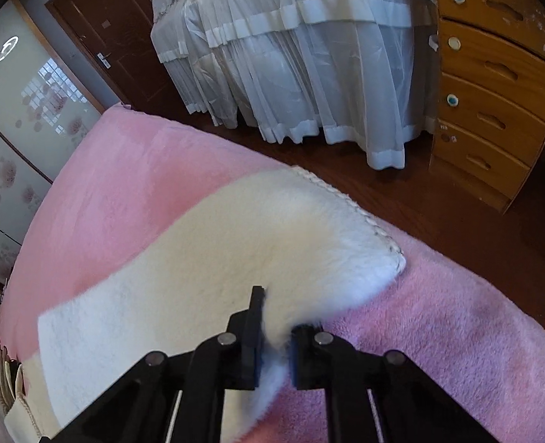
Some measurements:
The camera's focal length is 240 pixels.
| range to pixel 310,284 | 0.11 m |
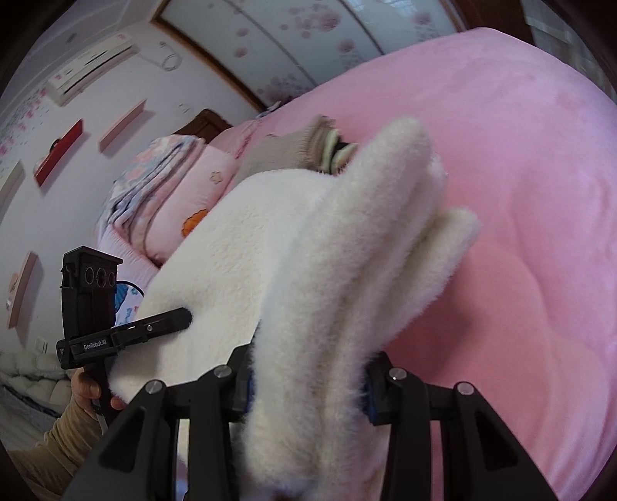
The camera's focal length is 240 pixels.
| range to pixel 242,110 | 1.91 m |
